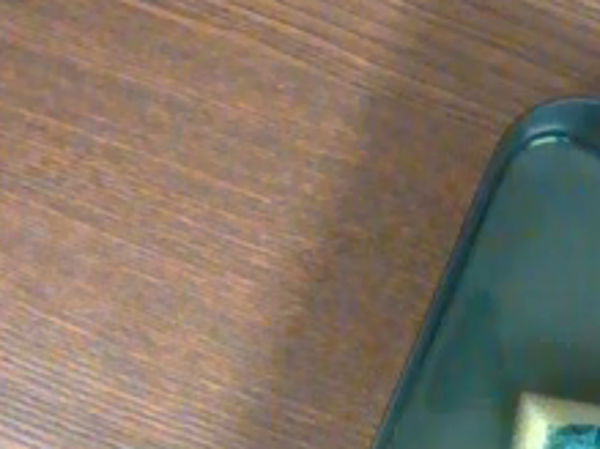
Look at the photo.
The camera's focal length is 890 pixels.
the spot at pixel <346, 12> → the spot at pixel <272, 130> length (millimeters) ... 46
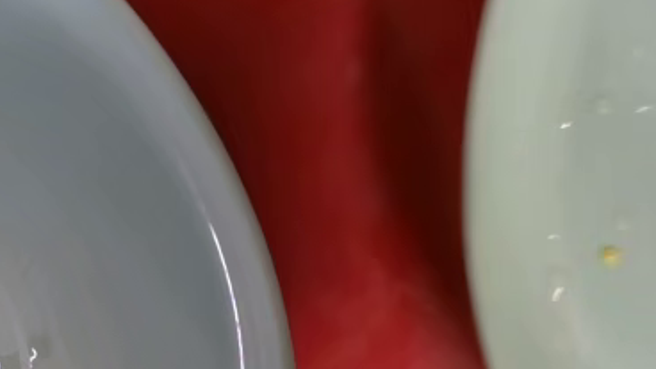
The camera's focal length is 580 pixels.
the spot at pixel <6, 131> → the spot at pixel <371, 220> length (millimeters) ... 65
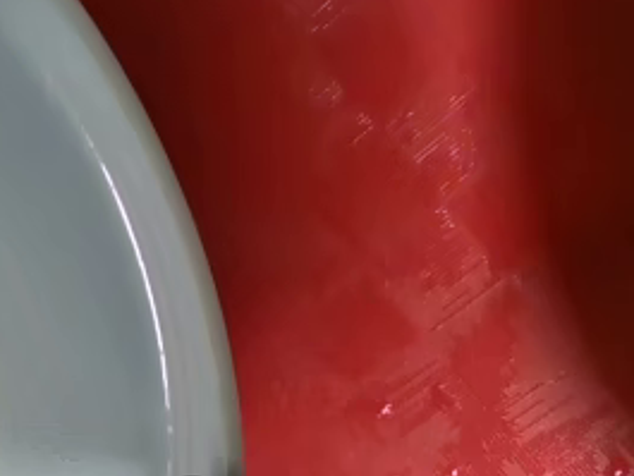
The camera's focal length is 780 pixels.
the spot at pixel <618, 25> → the spot at pixel <443, 352> length (millimeters) ... 44
